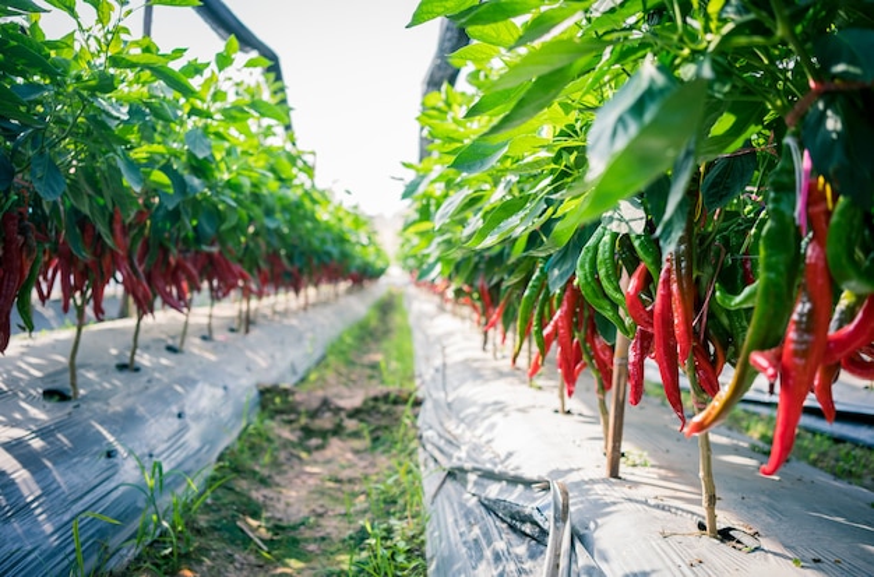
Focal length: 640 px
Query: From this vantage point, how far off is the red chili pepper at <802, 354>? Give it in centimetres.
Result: Approx. 32.4 centimetres.
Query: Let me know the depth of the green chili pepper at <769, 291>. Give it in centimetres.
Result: Approx. 33.0 centimetres.
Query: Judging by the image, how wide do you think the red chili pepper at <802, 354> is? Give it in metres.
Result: Approx. 0.019 metres.
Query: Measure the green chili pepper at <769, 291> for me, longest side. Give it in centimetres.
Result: Approx. 15.3 centimetres.
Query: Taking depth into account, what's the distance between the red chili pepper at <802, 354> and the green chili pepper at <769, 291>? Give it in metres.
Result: Approx. 0.035 metres.
